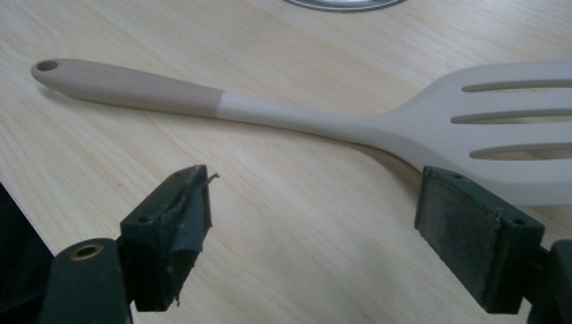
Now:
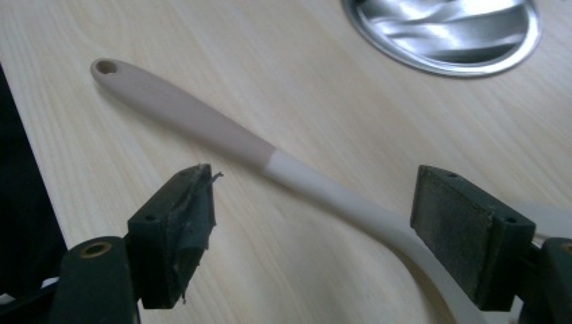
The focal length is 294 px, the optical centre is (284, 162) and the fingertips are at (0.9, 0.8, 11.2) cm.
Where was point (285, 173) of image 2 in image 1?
[238, 108]
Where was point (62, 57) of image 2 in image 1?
[2, 76]
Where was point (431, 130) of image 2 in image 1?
[364, 52]
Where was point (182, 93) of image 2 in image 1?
[125, 70]
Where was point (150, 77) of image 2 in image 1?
[91, 64]
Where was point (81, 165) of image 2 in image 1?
[40, 159]
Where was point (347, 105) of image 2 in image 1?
[283, 51]
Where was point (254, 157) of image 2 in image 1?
[204, 102]
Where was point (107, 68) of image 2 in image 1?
[47, 66]
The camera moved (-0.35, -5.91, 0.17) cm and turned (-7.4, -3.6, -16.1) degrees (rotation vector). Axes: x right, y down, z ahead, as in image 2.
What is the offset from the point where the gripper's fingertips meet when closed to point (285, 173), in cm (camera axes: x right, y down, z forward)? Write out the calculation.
In image 1: (238, 108)
Lens distortion: small
Corrected for the turn = (238, 108) rotated by (7.4, 3.6, 16.1) degrees = (278, 60)
Shift in y = 60 - 173 = -113 px
Pixels from centre = 60 - 162 = -102 px
Depth = (focal length * move down - pixels from centre * move ahead) / shift = (294 * (-5.91) - (-102) * 0.17) / (-113) = (-1737.54 - (-17.34)) / (-113) = -1720.2 / (-113) = 15.2 cm
Right of the camera = (x - centre x) * depth / focal length = (285 - 284) * 15.2 / 294 = 0.1 cm
Down from the camera = (y - centre y) * depth / focal length = (173 - 162) * 15.2 / 294 = 0.6 cm
From the fingertips = (right, down, depth) - fingertips = (0.1, 0.6, 15.2) - (0.9, 0.8, 11.2) = (-0.8, -0.2, 4.0) cm
Between the fingers? no
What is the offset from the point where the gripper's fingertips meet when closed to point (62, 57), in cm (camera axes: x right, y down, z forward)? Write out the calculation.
In image 1: (2, 76)
Lens distortion: small
Corrected for the turn = (2, 76) rotated by (7.4, 3.6, 16.1) degrees = (59, -35)
Shift in y = -35 - 57 = -92 px
Pixels from centre = -35 - 162 = -197 px
Depth = (focal length * move down - pixels from centre * move ahead) / shift = (294 * (-5.91) - (-197) * 0.17) / (-92) = (-1737.54 - (-33.49)) / (-92) = -1704.05 / (-92) = 18.5 cm
Right of the camera ≈ -14.1 cm
Down from the camera ≈ -6.8 cm
From the fingertips = (right, down, depth) - fingertips = (-14.1, -6.8, 18.5) - (0.9, 0.8, 11.2) = (-15.0, -7.6, 7.3) cm
Between the fingers? no
